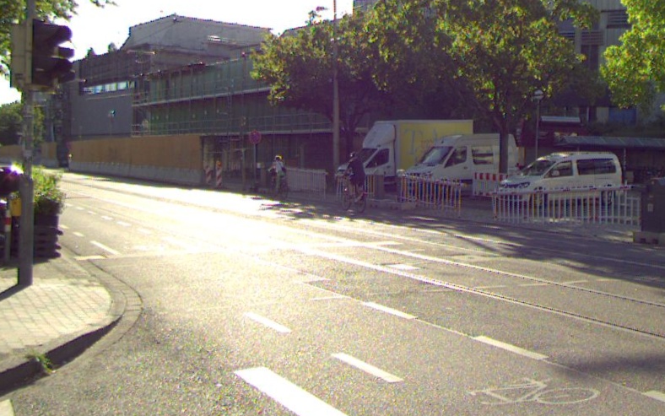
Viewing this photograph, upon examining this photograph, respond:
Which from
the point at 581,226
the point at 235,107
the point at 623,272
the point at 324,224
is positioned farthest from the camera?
the point at 235,107

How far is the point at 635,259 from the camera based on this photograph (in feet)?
43.6

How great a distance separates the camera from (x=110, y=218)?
774 inches

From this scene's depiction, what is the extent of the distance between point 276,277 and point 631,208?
11676 mm

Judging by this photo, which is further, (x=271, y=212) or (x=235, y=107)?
(x=235, y=107)

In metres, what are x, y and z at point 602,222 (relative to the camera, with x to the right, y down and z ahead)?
(7.22, 0.37, 21.82)

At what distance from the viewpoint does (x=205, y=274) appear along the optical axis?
444 inches

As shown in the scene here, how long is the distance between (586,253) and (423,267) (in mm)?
3652

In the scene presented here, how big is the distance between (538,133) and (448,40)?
27374 millimetres

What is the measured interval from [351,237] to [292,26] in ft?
105

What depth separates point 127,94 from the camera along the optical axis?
80.3 m

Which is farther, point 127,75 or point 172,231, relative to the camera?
point 127,75

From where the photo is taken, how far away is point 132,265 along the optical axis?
12.0 meters

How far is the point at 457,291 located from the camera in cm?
982

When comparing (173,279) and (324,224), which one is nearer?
(173,279)

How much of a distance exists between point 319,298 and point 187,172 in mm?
42989

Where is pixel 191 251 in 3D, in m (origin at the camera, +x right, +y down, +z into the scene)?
(-2.28, 0.66, 13.78)

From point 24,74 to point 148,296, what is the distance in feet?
9.36

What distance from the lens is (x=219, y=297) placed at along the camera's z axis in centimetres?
929

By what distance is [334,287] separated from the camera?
10.0 m

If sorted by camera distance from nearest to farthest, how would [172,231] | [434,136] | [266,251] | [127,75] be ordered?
1. [266,251]
2. [172,231]
3. [434,136]
4. [127,75]

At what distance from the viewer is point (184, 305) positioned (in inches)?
343

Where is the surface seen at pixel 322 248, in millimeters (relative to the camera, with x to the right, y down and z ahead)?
(-143, 646, 14164)
